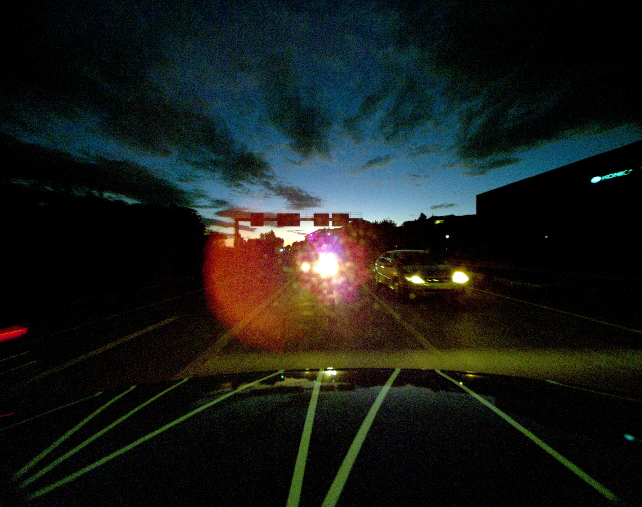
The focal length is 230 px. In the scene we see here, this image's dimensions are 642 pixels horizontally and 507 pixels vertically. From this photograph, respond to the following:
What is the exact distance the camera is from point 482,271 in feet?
31.0

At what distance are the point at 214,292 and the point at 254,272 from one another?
29.4ft

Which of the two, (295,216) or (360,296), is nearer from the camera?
(360,296)

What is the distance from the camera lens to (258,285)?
11.8 m

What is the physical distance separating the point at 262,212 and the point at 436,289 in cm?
3606

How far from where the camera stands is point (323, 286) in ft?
34.5

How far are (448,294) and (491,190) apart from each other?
65.6 metres

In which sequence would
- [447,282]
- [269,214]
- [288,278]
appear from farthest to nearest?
[269,214] > [288,278] > [447,282]

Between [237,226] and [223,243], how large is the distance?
363 cm

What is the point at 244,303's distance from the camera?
764 cm

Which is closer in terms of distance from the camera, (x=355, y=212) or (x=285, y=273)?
(x=285, y=273)

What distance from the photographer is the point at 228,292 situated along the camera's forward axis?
32.1 ft

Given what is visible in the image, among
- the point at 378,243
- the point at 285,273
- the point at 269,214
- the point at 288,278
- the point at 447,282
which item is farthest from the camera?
the point at 378,243

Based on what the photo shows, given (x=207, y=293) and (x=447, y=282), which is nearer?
(x=447, y=282)

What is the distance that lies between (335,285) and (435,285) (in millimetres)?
5423

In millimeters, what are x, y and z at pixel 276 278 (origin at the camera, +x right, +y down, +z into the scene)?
(-2903, 1425, 14287)

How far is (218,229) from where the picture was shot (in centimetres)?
3562

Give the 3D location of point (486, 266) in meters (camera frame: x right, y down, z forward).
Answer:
(6.92, 0.42, 9.50)

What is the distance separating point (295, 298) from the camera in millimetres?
8066

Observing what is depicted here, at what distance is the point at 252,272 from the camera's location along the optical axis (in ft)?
62.1

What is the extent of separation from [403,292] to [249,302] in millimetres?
4959

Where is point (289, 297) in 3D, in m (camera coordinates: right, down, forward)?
(-1.19, 1.53, 8.22)

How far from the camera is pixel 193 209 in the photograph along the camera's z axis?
28694 mm
